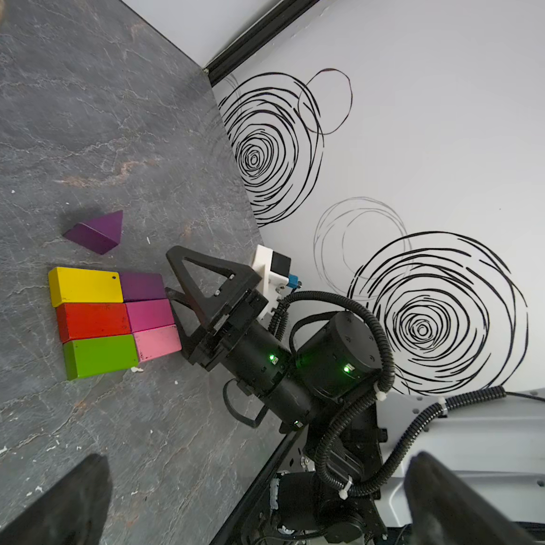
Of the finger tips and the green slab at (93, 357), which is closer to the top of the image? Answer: the green slab at (93, 357)
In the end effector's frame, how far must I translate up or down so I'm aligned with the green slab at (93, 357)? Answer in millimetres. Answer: down: 86
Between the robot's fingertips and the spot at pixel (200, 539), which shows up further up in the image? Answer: the robot's fingertips
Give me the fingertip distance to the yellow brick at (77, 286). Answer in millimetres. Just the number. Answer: 248
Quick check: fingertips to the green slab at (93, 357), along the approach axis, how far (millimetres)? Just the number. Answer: 155
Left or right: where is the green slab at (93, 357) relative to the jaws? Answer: left
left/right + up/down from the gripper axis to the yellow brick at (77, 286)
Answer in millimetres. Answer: left: 157, down: 38
